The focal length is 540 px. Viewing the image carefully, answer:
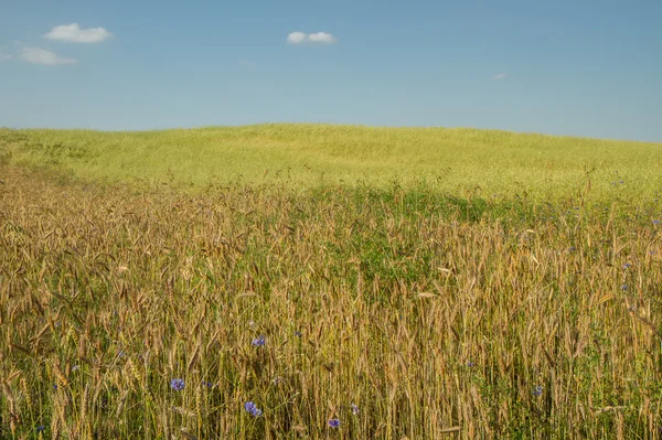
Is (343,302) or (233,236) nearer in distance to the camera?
(343,302)

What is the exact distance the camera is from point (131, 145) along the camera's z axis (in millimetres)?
31219

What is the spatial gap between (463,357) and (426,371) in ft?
0.59

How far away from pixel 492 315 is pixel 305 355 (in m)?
1.47

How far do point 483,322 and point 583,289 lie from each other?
80cm

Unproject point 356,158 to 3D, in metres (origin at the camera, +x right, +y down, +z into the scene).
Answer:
(1.37, -3.25, 28.67)

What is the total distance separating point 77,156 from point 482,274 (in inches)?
1073

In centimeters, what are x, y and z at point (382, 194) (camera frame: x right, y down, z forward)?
(97, -48, 1024)

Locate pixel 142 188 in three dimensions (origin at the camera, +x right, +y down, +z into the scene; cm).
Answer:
(-575, -98, 1664)

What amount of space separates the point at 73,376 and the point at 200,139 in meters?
33.5

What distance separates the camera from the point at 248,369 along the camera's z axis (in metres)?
2.44

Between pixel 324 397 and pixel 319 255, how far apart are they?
6.73 ft

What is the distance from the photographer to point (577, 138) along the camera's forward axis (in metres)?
36.4

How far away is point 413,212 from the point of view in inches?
322

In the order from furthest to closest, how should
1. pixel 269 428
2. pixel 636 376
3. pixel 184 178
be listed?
1. pixel 184 178
2. pixel 636 376
3. pixel 269 428

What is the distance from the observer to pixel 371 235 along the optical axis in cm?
541

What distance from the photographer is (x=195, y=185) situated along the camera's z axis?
17.4 m

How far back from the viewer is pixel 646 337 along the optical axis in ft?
9.00

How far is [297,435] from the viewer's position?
2.52m

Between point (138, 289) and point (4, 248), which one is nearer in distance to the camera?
point (138, 289)

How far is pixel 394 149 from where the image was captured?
30.6m

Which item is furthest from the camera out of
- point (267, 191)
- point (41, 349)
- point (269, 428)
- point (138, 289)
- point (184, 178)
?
point (184, 178)

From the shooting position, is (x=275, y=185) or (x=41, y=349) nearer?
(x=41, y=349)
